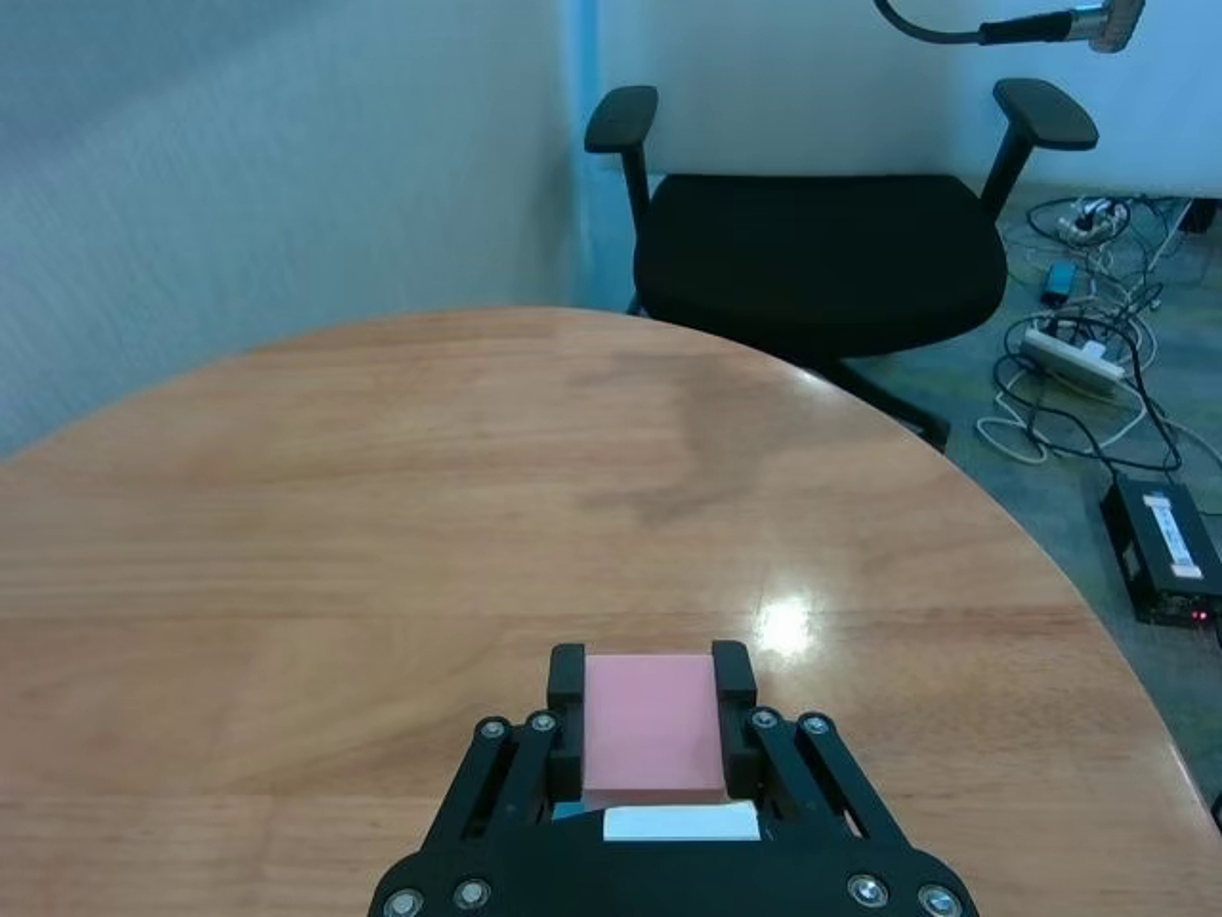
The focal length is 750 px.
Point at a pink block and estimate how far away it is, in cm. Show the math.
Pixel: (652, 705)
Opposite edges: (585, 731), (718, 731)
Apparent span = 718 - 585 = 133 px
Actual span ~ 2.8 cm
Depth = focal length * actual span / apparent span = 750 * 2.8 / 133 = 15.8 cm
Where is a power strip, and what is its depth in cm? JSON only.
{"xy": [1083, 367], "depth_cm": 143.7}
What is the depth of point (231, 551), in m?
0.354
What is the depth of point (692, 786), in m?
0.148
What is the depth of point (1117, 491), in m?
1.218
